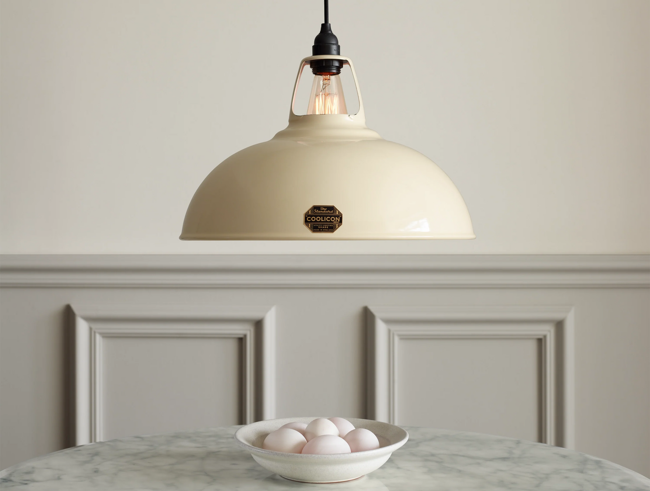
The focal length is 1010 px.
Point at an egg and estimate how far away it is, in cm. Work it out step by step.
Location: (326, 445)
Opposite edges: (303, 447), (348, 445)
Apparent size = sqrt((348 - 303)**2 + (447 - 445)**2) = 45 px
True size ~ 6.5 cm
Distance = focal length * true size / apparent size = 1010 * 6.5 / 45 = 145.9 cm
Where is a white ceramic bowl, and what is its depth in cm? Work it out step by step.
Location: (320, 462)
Opposite edges: (237, 441), (401, 445)
Apparent size = sqrt((401 - 237)**2 + (445 - 441)**2) = 164 px
True size ~ 23.5 cm
Distance = focal length * true size / apparent size = 1010 * 23.5 / 164 = 144.7 cm
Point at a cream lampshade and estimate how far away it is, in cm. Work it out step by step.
Location: (326, 177)
Opposite edges: (196, 190), (446, 177)
Apparent size = sqrt((446 - 196)**2 + (190 - 177)**2) = 250 px
True size ~ 30.9 cm
Distance = focal length * true size / apparent size = 1010 * 30.9 / 250 = 124.8 cm
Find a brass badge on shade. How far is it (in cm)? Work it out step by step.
Location: (323, 219)
Opposite edges: (305, 218), (342, 219)
Apparent size = sqrt((342 - 305)**2 + (219 - 218)**2) = 37 px
True size ~ 4.5 cm
Distance = focal length * true size / apparent size = 1010 * 4.5 / 37 = 122.8 cm
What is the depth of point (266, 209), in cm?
123.0
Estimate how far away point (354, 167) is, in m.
1.24
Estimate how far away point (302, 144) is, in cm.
128.4
